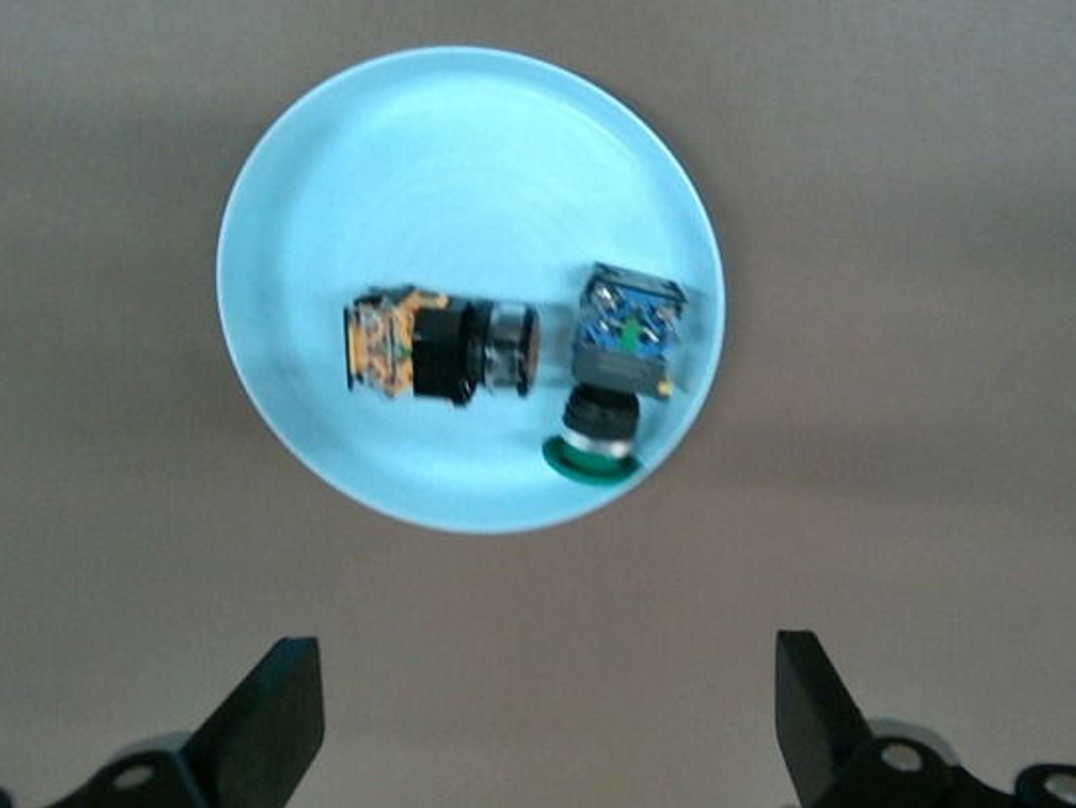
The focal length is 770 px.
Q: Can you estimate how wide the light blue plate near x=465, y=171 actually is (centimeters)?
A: 18.3 cm, roughly.
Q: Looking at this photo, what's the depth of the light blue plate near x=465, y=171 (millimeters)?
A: About 281 mm from the camera.
